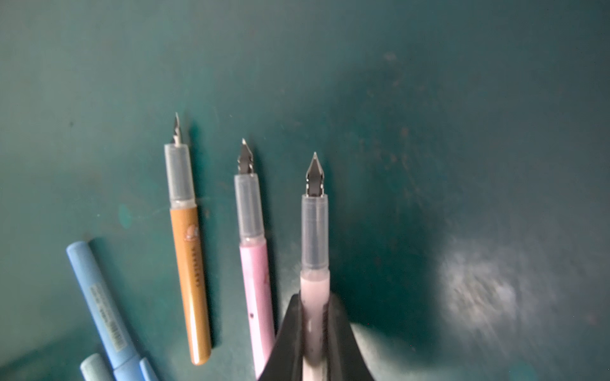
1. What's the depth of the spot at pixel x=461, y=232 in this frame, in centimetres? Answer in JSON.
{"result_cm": 7.9}
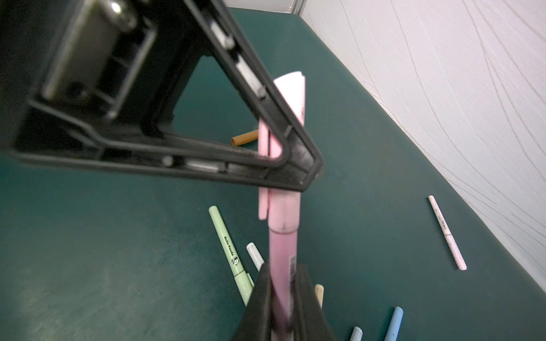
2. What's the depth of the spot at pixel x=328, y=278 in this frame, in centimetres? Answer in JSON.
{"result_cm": 25.5}
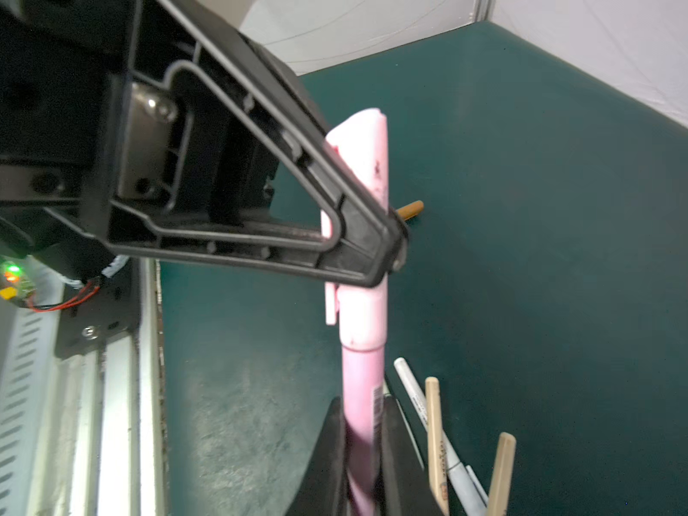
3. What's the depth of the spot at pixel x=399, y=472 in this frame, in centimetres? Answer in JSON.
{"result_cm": 6.1}
